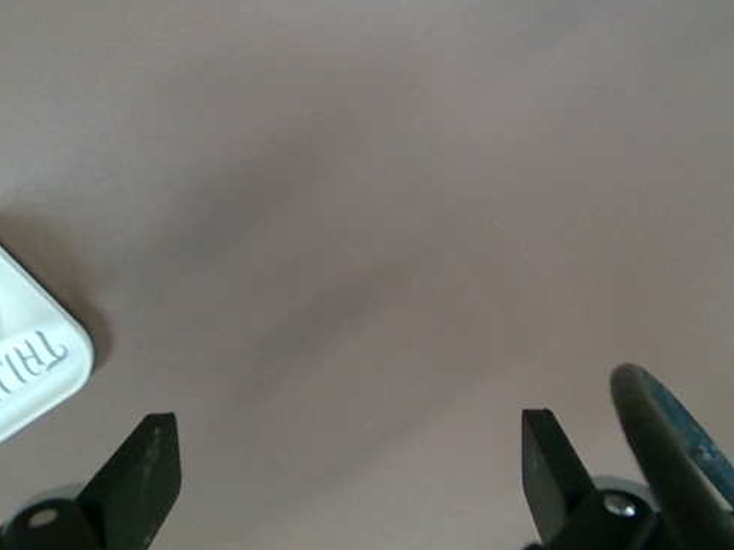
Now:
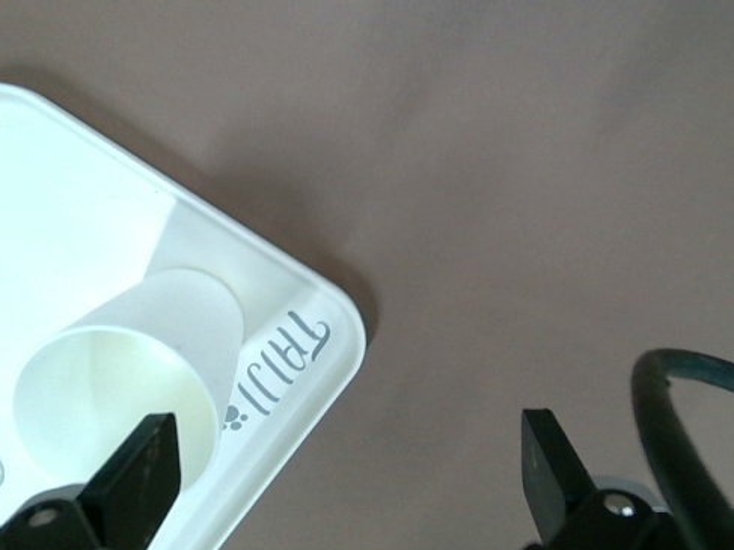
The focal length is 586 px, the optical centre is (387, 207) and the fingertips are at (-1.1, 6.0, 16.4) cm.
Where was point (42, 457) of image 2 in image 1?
out of view
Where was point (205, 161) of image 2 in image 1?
out of view
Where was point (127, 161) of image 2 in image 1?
out of view
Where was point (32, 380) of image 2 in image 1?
out of view
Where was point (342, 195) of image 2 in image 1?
[105, 261]
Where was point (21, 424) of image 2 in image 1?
out of view
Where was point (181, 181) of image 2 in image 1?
out of view
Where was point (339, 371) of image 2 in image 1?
[64, 385]
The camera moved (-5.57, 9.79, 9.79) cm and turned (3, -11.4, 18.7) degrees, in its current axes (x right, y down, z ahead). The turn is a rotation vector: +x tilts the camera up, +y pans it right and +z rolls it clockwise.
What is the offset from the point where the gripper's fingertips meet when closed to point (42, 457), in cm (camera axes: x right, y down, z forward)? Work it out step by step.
In image 1: out of view, so can't triangulate
Depth by eye ≈ 21.3 cm
Right of the camera ≈ -12.7 cm
Down from the camera ≈ 9.2 cm
Offset = (right, down, depth) − fingertips = (-12.7, 9.2, 21.3) − (-1.1, 6.0, 16.4) = (-11.6, 3.2, 4.9) cm
Between the fingers? no
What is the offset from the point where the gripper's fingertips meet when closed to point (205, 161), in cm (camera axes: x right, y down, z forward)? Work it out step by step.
In image 1: out of view, so can't triangulate
Depth by eye ≈ 26.9 cm
Right of the camera = (x − centre x) × depth ÷ focal length = (205 − 387) × 26.9 ÷ 586 = -8.4 cm
Down from the camera = (y − centre y) × depth ÷ focal length = (161 − 207) × 26.9 ÷ 586 = -2.1 cm
Offset = (right, down, depth) − fingertips = (-8.4, -2.1, 26.9) − (-1.1, 6.0, 16.4) = (-7.3, -8.1, 10.5) cm
Between the fingers? no
